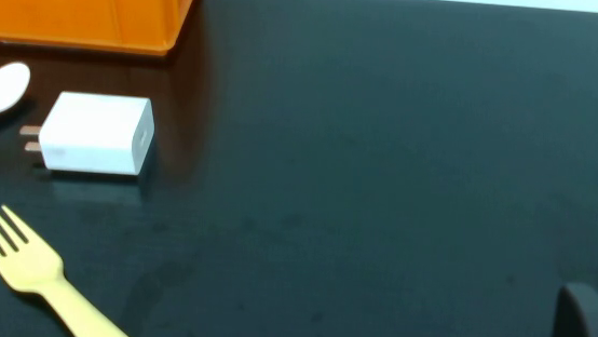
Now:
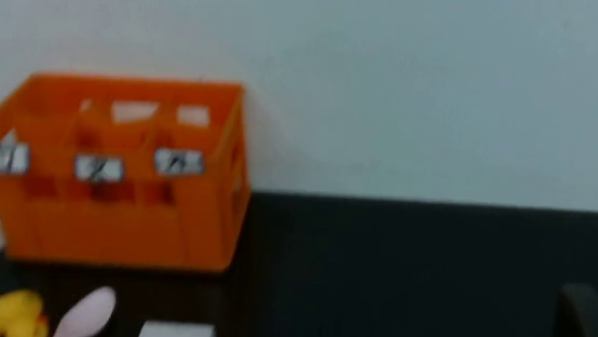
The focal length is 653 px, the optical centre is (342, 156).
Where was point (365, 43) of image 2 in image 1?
out of view
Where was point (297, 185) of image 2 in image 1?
out of view
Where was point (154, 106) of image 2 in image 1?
out of view
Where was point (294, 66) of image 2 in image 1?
out of view
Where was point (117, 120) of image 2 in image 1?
out of view
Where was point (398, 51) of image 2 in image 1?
out of view
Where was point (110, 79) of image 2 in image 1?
out of view
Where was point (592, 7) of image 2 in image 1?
out of view
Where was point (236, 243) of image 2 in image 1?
[184, 28]
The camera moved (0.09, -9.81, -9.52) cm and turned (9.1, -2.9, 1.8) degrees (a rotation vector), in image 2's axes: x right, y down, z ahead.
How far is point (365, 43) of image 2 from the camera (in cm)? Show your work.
Same point in image 1: out of view, so can't triangulate
Depth ≈ 62.1 cm
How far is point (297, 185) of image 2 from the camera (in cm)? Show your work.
Same point in image 1: out of view, so can't triangulate
Depth ≈ 71.5 cm
